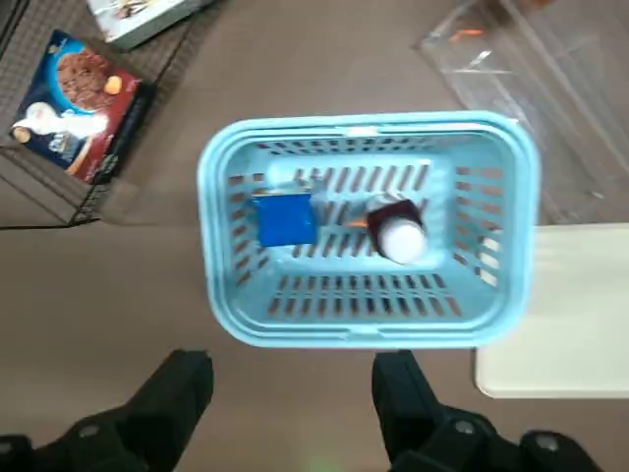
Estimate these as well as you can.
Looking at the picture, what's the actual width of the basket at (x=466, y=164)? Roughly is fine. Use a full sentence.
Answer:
In reality, the basket at (x=466, y=164) is 32 centimeters wide.
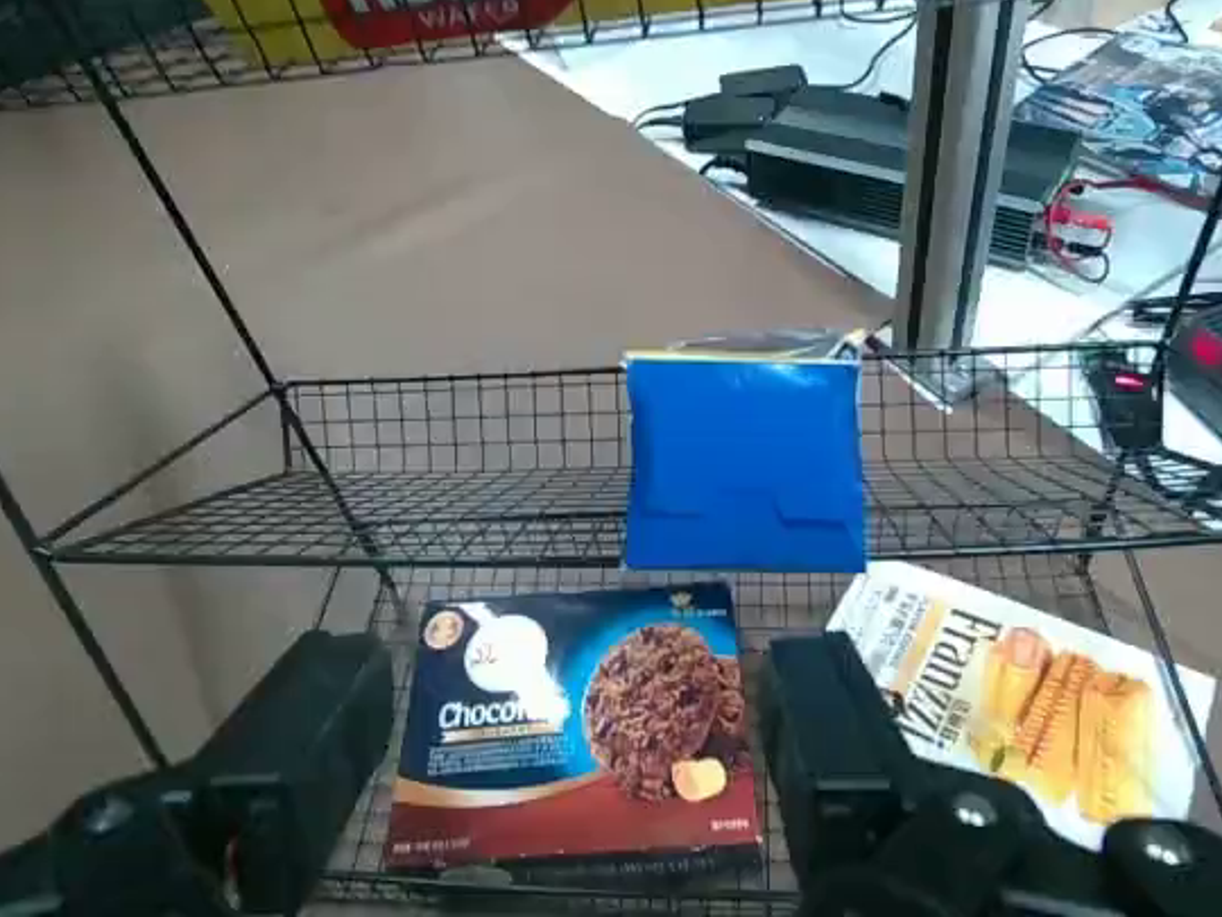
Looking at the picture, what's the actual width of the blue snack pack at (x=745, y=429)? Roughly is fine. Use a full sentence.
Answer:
In reality, the blue snack pack at (x=745, y=429) is 5 centimeters wide.
